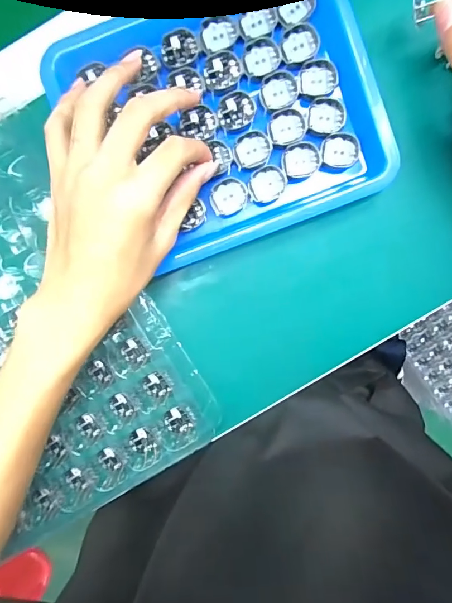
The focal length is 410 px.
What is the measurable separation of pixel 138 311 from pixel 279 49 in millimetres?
220

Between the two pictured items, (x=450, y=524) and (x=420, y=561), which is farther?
(x=450, y=524)

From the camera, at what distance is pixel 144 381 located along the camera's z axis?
324 mm

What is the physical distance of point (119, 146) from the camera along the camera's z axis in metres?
0.232

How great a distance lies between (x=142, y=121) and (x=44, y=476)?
0.870 ft

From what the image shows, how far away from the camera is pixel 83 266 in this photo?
0.796 ft

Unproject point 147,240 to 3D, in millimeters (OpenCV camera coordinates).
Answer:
(-47, -36, 246)

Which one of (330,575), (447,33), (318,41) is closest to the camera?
(330,575)

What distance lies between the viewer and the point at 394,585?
182 mm

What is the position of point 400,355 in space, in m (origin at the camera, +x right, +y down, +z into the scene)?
(0.190, 0.059, 0.449)

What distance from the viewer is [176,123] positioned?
0.306 meters

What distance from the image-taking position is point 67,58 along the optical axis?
0.944 feet

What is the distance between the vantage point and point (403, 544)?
0.206 m

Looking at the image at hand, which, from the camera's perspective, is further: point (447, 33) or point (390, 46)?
point (390, 46)

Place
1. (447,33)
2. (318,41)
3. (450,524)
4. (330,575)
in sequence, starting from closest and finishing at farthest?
(330,575), (450,524), (447,33), (318,41)

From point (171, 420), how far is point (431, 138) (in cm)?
29.5

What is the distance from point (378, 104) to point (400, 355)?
26.4 centimetres

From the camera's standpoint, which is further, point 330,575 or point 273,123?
point 273,123

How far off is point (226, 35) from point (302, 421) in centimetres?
30.9

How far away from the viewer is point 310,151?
12.19 inches

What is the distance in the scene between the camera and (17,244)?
0.330 metres

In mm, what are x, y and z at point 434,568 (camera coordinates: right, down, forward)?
(96, 123, 190)

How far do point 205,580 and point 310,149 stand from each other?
0.926ft
